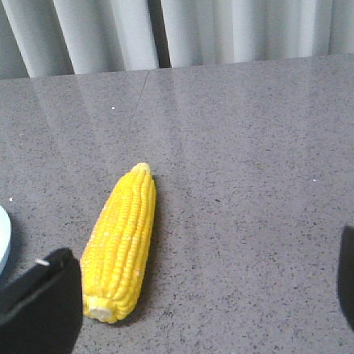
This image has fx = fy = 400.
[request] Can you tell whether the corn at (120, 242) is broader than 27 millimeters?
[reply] Yes.
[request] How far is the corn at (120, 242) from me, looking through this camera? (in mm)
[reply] 317 millimeters.
